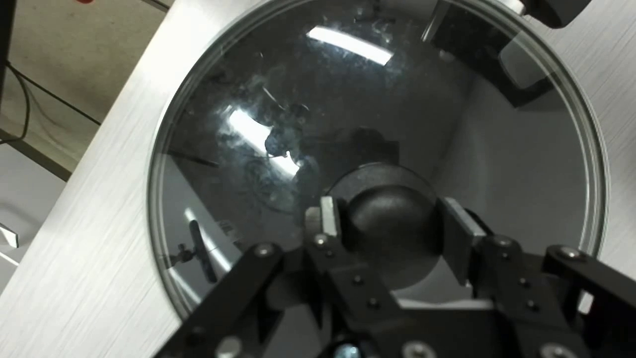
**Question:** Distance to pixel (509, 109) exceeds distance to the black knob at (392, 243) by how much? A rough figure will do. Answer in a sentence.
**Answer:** From the viewpoint, pixel (509, 109) is farther than the black knob at (392, 243) by approximately 5 centimetres.

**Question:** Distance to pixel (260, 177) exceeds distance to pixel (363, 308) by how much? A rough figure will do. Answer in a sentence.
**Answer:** From the viewpoint, pixel (260, 177) is farther than pixel (363, 308) by approximately 12 centimetres.

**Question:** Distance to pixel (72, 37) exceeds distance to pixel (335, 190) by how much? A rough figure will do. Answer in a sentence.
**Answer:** From the viewpoint, pixel (72, 37) is farther than pixel (335, 190) by approximately 106 centimetres.

